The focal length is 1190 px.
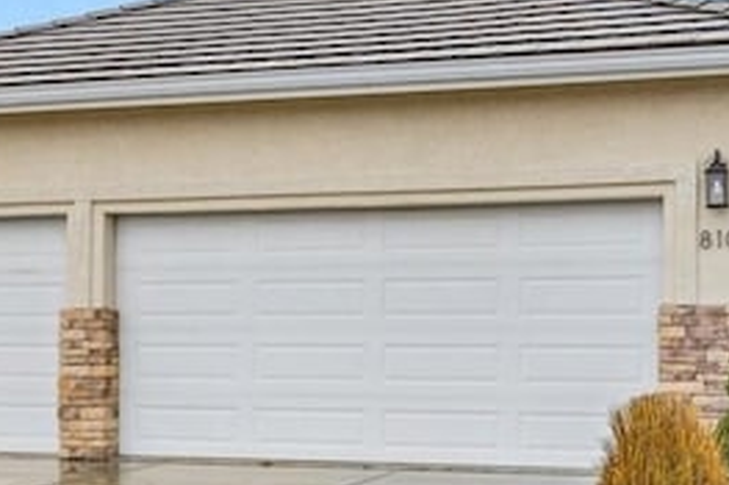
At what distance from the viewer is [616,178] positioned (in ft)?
34.1

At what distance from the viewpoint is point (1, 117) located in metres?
12.7

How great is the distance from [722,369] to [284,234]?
4454 millimetres

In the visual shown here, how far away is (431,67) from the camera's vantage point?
10.8 metres

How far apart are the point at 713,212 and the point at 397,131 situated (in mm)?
3052

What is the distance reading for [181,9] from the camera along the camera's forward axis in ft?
47.4

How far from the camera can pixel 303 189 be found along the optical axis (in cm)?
1157

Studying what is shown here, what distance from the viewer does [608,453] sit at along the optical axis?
6.30 m

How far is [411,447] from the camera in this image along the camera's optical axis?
11139 mm

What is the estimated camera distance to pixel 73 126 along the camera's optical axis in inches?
493

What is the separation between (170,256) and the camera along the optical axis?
12276mm

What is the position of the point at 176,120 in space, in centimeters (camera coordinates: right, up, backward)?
(-180, 116, -1214)

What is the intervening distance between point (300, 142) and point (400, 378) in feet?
8.00

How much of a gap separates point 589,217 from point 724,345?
172 cm

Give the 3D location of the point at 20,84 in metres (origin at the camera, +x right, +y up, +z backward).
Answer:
(-3.31, 1.50, -12.40)

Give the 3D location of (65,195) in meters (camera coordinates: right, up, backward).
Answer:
(-2.95, 0.44, -12.47)
